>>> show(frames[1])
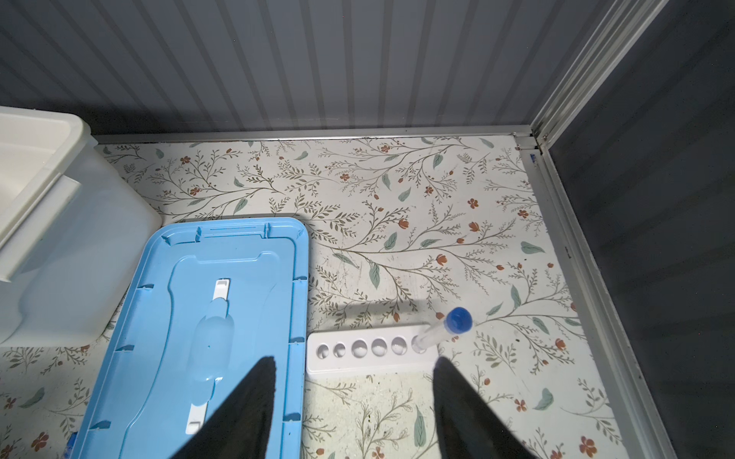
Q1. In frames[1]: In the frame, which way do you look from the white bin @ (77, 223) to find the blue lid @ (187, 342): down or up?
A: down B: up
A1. A

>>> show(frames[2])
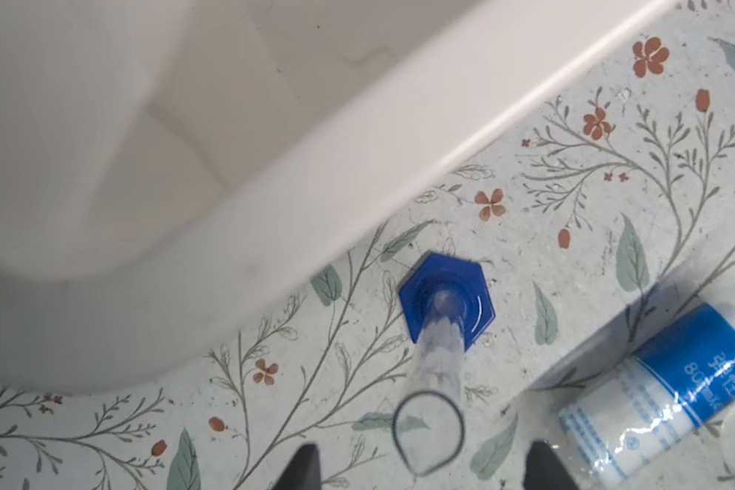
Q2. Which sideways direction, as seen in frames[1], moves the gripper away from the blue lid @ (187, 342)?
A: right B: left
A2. A

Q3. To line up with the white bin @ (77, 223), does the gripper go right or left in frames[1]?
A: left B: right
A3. A

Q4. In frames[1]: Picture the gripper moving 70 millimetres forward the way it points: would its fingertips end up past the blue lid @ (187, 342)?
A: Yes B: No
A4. B

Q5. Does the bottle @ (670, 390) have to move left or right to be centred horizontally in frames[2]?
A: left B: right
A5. A

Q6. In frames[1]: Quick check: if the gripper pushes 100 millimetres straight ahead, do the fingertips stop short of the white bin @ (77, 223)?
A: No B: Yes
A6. B

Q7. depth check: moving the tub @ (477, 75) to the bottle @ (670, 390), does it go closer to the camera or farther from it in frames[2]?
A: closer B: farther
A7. B

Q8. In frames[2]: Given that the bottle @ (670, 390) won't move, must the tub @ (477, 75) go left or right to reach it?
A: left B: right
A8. B

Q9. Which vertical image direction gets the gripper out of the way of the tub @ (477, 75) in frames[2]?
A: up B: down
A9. B

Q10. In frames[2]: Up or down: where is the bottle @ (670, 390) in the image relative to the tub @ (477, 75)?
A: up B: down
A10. B

